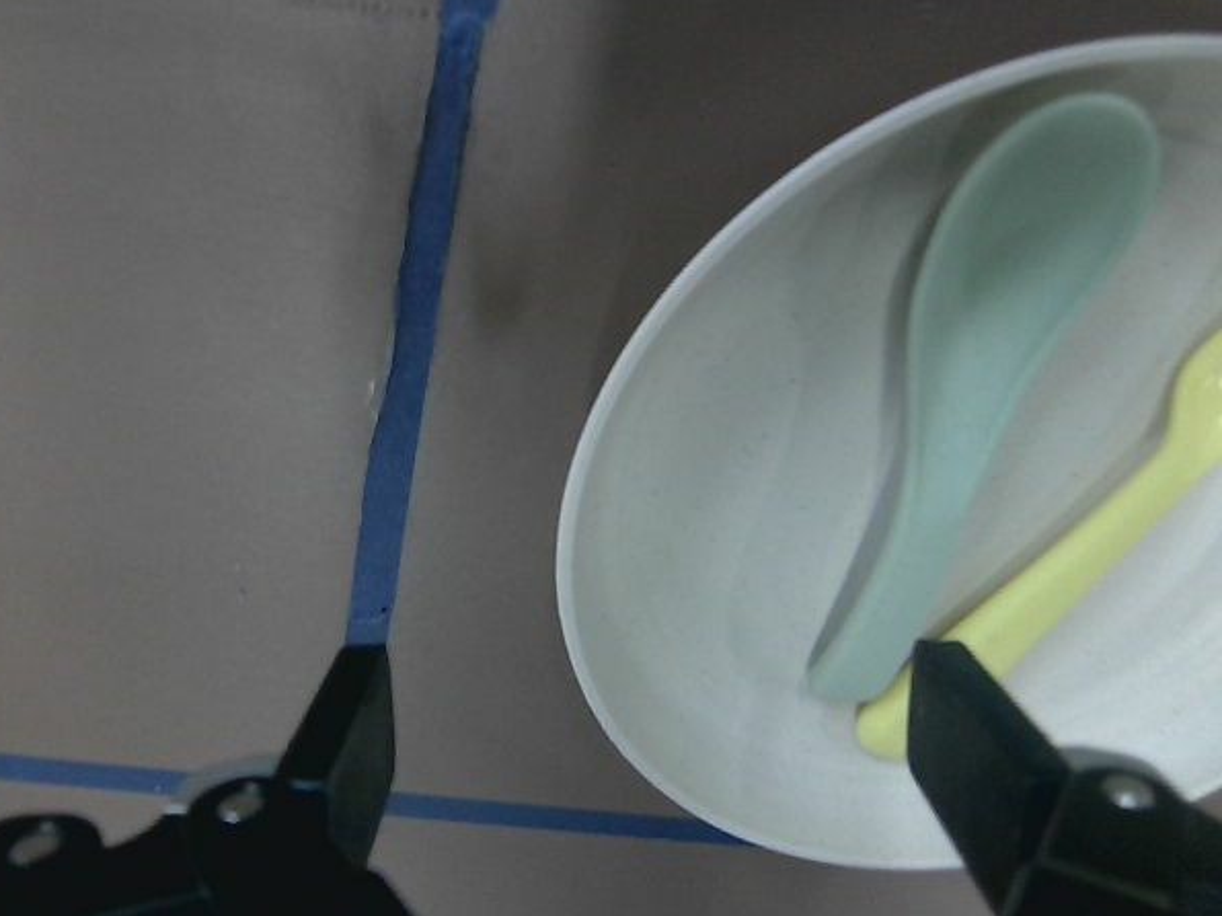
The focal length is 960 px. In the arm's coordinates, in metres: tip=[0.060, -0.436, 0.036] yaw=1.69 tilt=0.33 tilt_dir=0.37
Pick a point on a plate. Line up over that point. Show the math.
Plate: pixel (736, 452)
Going straight down, the gripper lands at: (618, 497)
Gap right in the picture ~ 0.028 m
Gap up in the picture ~ 0.004 m
Picture right, in the arm's axes = (cos(yaw), sin(yaw)) = (cos(1.69), sin(1.69)) = (-0.119, 0.993)
Picture up, in the arm's axes = (-sin(yaw), cos(yaw)) = (-0.993, -0.119)
Move = gap right * picture right + gap up * picture up = 0.028 * (-0.119, 0.993) + 0.004 * (-0.993, -0.119) = (-0.007, 0.027) m
New position = tip + move = (0.060, -0.436) + (-0.007, 0.027) = (0.053, -0.409) m
Distance to move = sqrt((-0.007)**2 + 0.027**2) = 0.028 m
Lined up already (within 0.02 m)? 0.028 >= 0.02, so no
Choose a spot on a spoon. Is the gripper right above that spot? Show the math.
Spoon: pixel (1046, 208)
Going straight down, the gripper lands at: (618, 497)
Gap right in the picture ~ 0.081 m
Gap up in the picture ~ 0.058 m
Picture right, in the arm's axes = (cos(yaw), sin(yaw)) = (cos(1.69), sin(1.69)) = (-0.119, 0.993)
Picture up, in the arm's axes = (-sin(yaw), cos(yaw)) = (-0.993, -0.119)
Move = gap right * picture right + gap up * picture up = 0.081 * (-0.119, 0.993) + 0.058 * (-0.993, -0.119) = (-0.067, 0.074) m
New position = tip + move = (0.060, -0.436) + (-0.067, 0.074) = (-0.007, -0.362) m
Distance to move = sqrt((-0.067)**2 + 0.074**2) = 0.100 m
Lined up (within 0.02 m)? 0.100 >= 0.02, so no
